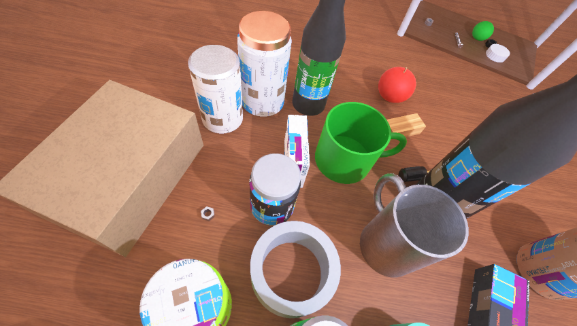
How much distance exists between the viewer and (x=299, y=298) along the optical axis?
352 mm

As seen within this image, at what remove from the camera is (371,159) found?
387mm

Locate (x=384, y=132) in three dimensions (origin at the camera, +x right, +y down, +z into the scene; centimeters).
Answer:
(13.6, -4.3, 40.7)

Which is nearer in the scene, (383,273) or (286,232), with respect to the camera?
(286,232)

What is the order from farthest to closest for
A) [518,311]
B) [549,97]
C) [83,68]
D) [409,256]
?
[83,68] > [518,311] > [409,256] > [549,97]

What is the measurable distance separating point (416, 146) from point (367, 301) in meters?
0.269

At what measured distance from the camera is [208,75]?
0.361 metres

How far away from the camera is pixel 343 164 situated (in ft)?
1.300

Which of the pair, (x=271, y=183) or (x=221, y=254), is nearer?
(x=271, y=183)

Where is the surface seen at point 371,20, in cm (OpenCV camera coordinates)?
(19.3, -33.1, 66.8)

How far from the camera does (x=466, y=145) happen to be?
0.312 meters

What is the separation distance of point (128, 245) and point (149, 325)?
140mm

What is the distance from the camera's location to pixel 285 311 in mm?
300

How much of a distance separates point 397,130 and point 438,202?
0.177 metres

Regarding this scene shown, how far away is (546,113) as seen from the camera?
240 mm

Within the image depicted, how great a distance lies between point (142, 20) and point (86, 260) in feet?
1.558

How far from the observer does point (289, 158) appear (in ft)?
1.113
